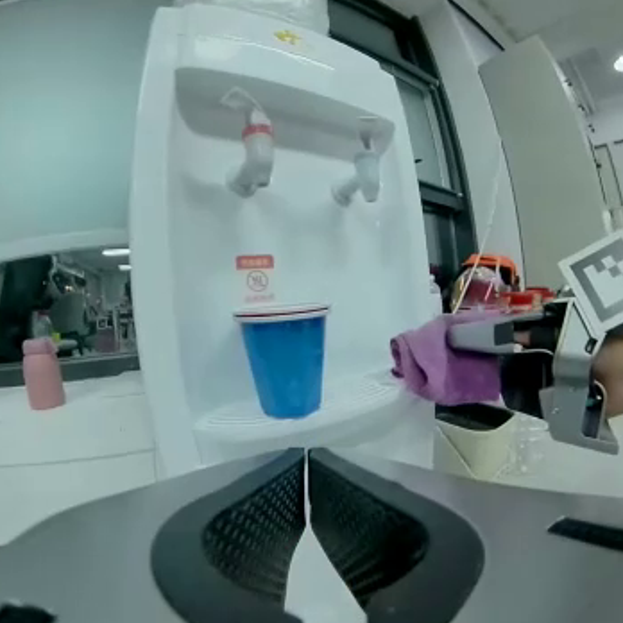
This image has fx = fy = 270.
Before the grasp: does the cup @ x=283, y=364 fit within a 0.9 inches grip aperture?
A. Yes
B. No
B
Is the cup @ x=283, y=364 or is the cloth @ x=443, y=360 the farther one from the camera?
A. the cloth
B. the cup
A
